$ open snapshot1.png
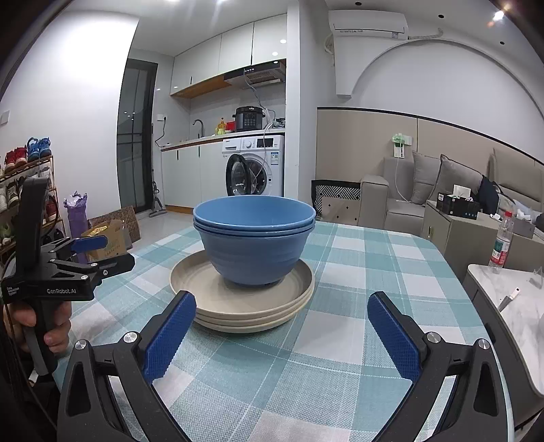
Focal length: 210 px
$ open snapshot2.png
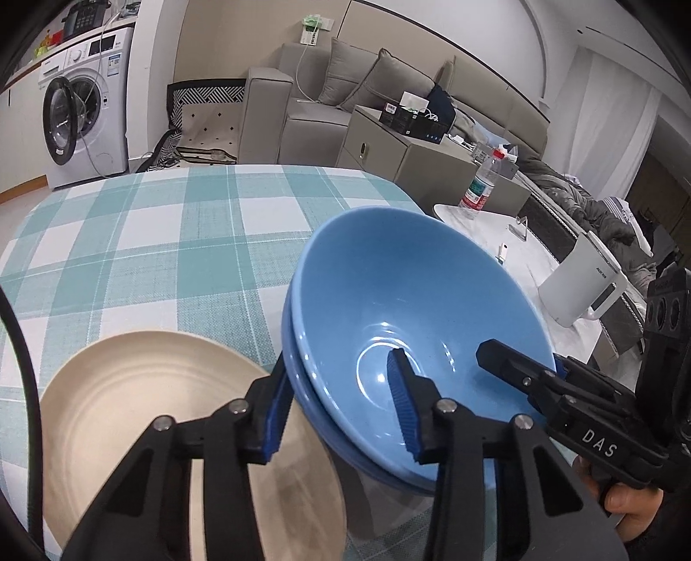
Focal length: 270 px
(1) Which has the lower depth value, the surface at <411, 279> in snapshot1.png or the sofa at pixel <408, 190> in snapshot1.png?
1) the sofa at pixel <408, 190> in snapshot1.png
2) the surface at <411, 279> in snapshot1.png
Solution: 2
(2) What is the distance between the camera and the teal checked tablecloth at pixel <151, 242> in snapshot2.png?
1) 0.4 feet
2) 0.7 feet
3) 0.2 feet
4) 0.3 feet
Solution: 2
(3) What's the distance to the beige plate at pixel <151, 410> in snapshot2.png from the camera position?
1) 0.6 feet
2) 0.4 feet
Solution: 2
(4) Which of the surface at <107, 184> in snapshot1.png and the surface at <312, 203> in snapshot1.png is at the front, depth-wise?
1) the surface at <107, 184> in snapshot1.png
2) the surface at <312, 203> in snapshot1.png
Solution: 1
